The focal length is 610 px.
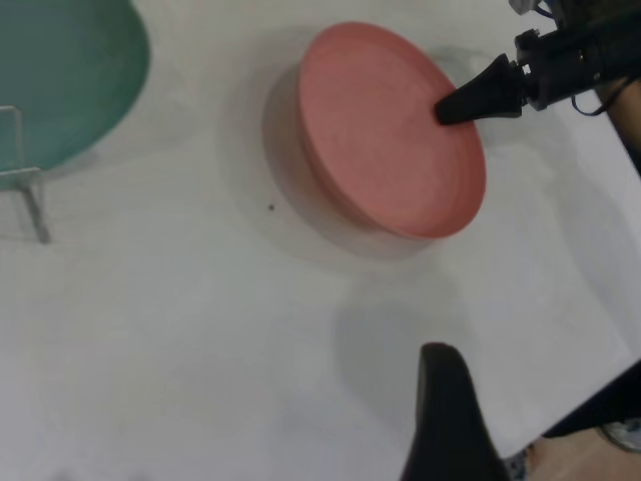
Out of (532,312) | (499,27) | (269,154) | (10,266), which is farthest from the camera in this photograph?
(499,27)

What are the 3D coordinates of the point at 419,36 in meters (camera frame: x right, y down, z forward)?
(0.097, -0.224, 0.654)

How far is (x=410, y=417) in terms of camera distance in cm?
47.9

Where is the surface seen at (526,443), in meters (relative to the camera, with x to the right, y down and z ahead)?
(0.170, 0.167, 0.529)

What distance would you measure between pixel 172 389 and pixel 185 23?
0.968 feet

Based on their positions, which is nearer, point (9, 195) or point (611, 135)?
point (9, 195)

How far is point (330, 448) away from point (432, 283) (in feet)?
0.579

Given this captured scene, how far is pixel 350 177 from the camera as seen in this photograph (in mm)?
517

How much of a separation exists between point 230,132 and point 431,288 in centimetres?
21.6

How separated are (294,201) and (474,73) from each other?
12.05 inches

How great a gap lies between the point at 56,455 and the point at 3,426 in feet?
0.109

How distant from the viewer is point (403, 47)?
583 mm

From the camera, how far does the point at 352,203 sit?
1.557ft

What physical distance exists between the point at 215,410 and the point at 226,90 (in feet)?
0.834

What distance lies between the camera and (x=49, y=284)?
0.381 meters

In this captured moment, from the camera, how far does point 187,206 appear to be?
1.465ft

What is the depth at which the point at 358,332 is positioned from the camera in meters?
0.482

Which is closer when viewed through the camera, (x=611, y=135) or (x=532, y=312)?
(x=532, y=312)

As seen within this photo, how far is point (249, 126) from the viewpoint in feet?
1.640

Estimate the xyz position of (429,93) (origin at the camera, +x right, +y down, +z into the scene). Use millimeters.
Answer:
(98, -149, 595)

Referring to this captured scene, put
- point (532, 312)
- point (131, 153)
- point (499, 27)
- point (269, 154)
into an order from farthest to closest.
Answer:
point (499, 27)
point (532, 312)
point (269, 154)
point (131, 153)

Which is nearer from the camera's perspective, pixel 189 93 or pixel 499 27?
pixel 189 93

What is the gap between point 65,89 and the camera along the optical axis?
1.267ft
